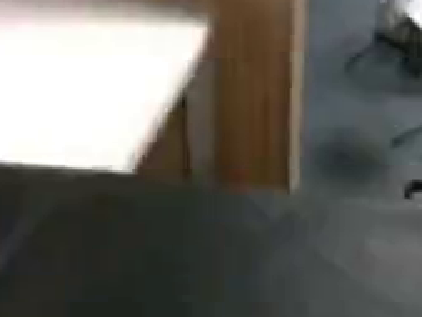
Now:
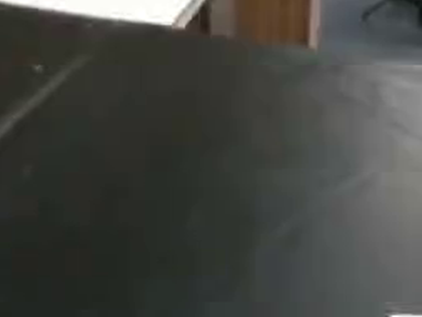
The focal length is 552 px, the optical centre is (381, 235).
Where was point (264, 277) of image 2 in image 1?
out of view
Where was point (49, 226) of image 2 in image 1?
out of view
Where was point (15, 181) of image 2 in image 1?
out of view
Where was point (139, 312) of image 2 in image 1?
out of view
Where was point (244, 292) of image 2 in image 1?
out of view
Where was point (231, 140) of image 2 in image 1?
out of view
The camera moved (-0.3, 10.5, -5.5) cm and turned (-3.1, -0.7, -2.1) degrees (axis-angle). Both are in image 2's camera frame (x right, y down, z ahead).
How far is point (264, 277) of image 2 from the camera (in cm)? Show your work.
Same point in image 1: out of view, so can't triangulate
Depth ≈ 26.4 cm
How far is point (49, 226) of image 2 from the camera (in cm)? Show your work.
Same point in image 1: out of view, so can't triangulate
Depth ≈ 26.7 cm
